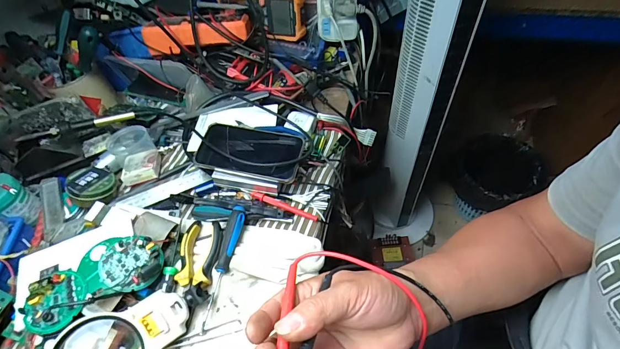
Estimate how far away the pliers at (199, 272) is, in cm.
44.6
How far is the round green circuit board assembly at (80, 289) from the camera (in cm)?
42.0
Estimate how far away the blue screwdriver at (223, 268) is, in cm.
44.5
